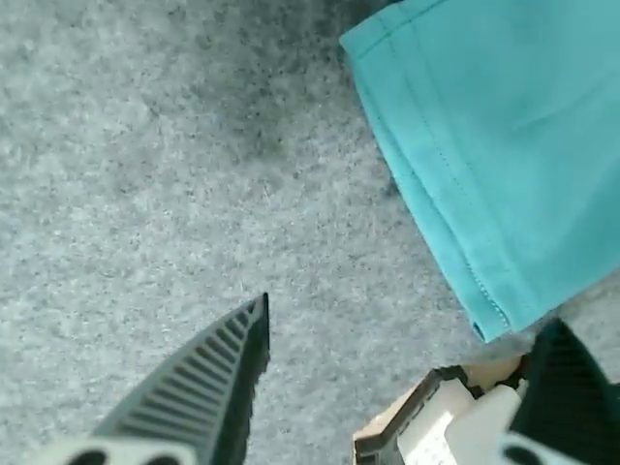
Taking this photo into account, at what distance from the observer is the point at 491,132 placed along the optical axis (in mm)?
157

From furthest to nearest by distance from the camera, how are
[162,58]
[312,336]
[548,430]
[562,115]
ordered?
[312,336] → [562,115] → [162,58] → [548,430]

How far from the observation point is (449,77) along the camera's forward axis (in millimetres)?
145

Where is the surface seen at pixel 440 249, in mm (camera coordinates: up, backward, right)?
(-6, -178, 54)

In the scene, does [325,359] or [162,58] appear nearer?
[162,58]

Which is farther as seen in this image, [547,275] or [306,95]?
[547,275]

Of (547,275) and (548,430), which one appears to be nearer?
(548,430)

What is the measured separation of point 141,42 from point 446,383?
0.674 feet

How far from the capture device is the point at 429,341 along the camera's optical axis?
212 millimetres

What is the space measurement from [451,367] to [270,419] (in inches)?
3.83

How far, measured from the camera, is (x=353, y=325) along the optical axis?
0.200m

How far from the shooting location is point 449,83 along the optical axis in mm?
146

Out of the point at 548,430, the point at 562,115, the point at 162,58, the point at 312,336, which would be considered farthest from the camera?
the point at 312,336

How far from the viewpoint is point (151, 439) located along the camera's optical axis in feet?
0.249

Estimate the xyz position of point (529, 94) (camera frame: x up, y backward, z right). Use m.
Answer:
(0.048, -0.152, 0.076)

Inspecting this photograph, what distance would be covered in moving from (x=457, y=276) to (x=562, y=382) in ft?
0.312

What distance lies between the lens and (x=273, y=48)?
0.441 feet

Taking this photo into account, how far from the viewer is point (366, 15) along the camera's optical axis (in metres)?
0.133

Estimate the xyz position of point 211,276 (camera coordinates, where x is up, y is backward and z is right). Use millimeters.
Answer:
(-17, -174, -39)

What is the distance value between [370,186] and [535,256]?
7.8 centimetres

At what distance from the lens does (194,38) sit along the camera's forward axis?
130 mm

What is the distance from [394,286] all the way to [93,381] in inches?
5.46

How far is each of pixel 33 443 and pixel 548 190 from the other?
0.257m
